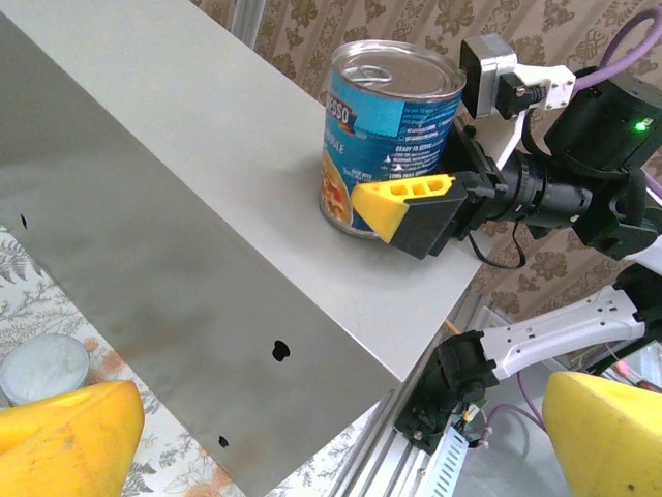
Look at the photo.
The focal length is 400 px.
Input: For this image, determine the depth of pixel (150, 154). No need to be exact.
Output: 29 cm
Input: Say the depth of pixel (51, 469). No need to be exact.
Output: 7 cm
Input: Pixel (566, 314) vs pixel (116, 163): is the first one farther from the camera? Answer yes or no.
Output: Yes
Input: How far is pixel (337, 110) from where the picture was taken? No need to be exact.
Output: 25 cm
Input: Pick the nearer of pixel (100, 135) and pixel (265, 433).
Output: Pixel (100, 135)
